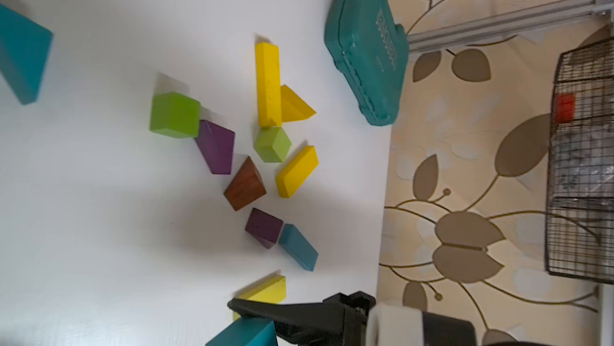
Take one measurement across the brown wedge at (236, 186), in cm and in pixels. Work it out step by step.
Physical span ~ 4.4 cm
Endpoints: (224, 195), (259, 173)
Apparent span = sqrt((259 - 224)**2 + (195 - 173)**2) = 41 px
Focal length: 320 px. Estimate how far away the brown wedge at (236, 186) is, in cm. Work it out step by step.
Depth = focal length * physical span / apparent span = 320 * 4.4 / 41 = 34.3 cm
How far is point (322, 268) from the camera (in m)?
0.54
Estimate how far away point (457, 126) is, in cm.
75.7
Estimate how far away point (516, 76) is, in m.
0.69
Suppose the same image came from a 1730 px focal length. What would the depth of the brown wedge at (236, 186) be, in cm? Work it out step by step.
Depth = focal length * physical span / apparent span = 1730 * 4.4 / 41 = 185.7 cm
